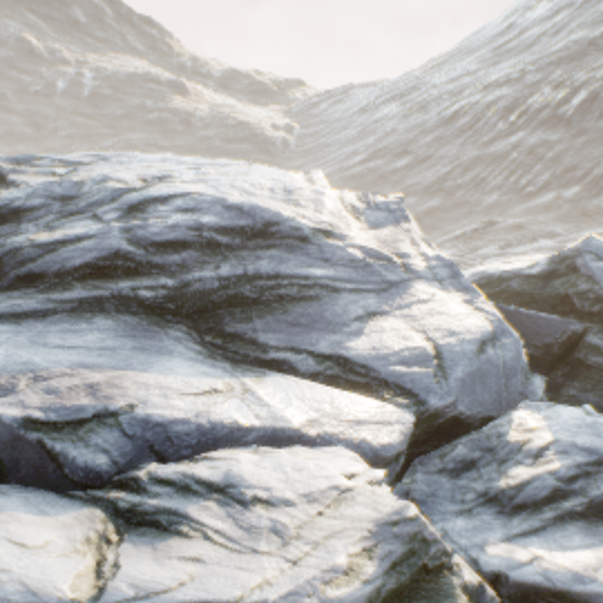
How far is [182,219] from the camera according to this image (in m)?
17.9

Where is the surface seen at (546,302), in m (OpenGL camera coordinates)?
(7.73, -0.09, -23.69)

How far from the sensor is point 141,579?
26.9 feet

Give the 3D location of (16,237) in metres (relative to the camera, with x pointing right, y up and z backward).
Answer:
(-7.04, 1.54, -17.09)

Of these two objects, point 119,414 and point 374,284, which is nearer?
point 119,414

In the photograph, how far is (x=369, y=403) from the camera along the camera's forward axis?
14.2 m

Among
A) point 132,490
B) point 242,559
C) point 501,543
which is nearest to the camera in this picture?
point 242,559

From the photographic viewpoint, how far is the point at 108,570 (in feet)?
28.1

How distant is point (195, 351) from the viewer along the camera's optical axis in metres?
15.3

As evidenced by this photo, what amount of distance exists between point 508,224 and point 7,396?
7120 centimetres

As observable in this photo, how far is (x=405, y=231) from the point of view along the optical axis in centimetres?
2141

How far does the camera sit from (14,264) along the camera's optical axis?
16483mm

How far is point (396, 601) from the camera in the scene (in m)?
9.05

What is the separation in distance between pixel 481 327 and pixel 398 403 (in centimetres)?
394

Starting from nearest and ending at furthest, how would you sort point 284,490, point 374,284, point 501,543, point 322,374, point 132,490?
point 284,490 < point 132,490 < point 501,543 < point 322,374 < point 374,284

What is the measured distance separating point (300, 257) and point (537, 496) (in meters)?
7.93

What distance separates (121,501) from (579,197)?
3169 inches

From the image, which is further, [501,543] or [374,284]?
[374,284]

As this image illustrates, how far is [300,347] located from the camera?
15.9 metres

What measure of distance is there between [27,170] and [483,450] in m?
16.0

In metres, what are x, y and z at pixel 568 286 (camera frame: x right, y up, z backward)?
(8.21, 0.40, -23.12)

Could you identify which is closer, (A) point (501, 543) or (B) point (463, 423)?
(A) point (501, 543)

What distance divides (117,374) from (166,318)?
133 inches
